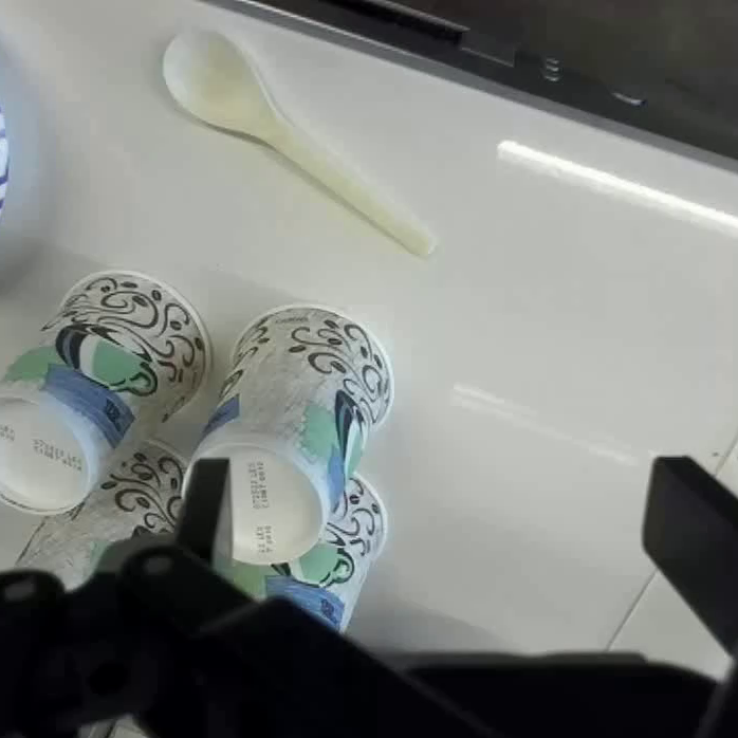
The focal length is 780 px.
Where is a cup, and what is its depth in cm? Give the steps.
Location: (111, 371)
Edges: (37, 343), (136, 448)
Size in the image = √((136 − 37)² + (448 − 343)²) = 144 px
True size ≈ 6.3 cm
Depth = focal length × true size ÷ size in the image = 780 × 6.3 ÷ 144 = 34.1 cm
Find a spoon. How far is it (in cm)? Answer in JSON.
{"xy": [215, 86], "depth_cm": 34.6}
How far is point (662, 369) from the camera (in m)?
0.369
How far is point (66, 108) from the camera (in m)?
0.371
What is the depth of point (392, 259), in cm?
37.2
